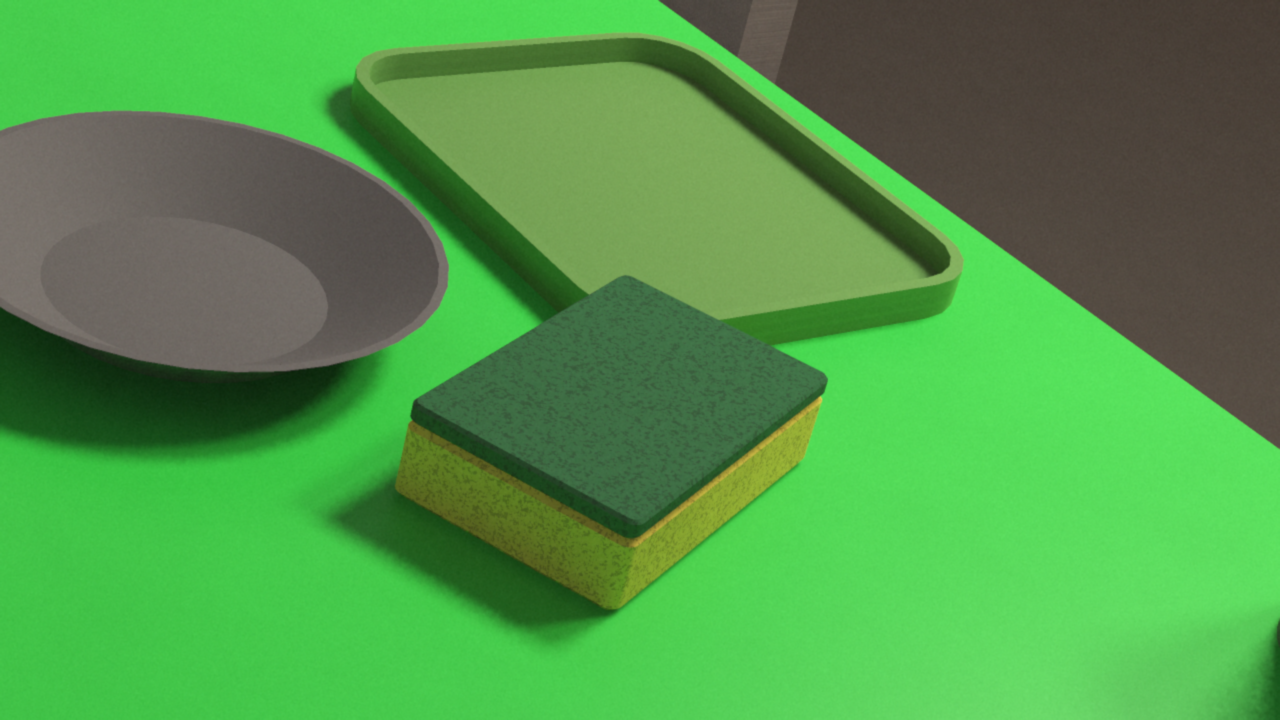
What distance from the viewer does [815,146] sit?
34.22 inches

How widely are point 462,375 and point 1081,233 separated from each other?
1.799 m

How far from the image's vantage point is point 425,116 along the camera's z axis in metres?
0.839

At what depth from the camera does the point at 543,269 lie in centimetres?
75.2

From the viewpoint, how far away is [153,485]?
62.4 centimetres

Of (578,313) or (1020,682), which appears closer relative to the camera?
(1020,682)

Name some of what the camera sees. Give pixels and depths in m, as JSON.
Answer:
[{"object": "plate", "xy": [207, 246], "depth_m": 0.727}]

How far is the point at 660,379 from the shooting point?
66.9cm

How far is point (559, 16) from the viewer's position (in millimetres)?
949

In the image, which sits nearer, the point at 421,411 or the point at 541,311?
the point at 421,411

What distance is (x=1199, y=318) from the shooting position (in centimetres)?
227.3

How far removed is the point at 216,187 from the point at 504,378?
146mm

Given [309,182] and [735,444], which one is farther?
[309,182]

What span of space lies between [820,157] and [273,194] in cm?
21.6

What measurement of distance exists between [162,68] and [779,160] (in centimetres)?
22.0

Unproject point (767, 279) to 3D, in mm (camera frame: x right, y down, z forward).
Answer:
(42, -26, 793)

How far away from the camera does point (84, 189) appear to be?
2.387 feet

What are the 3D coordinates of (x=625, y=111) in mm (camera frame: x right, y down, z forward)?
(-5, -90, 880)
